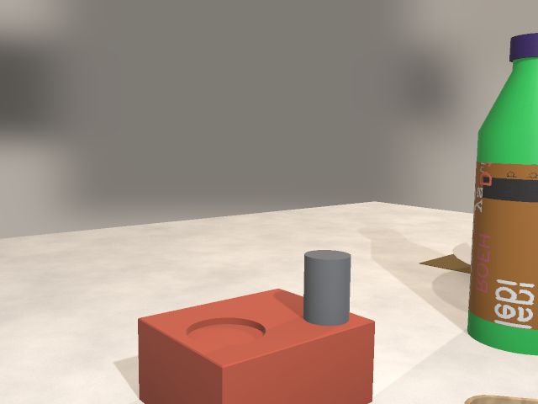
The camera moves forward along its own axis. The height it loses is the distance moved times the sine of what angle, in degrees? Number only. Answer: 7
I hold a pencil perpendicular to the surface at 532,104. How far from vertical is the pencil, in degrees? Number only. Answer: 64
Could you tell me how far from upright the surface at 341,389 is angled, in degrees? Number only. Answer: 0
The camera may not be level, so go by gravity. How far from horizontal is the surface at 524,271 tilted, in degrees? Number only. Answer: 90
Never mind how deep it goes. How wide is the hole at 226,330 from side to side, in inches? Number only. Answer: 1.3
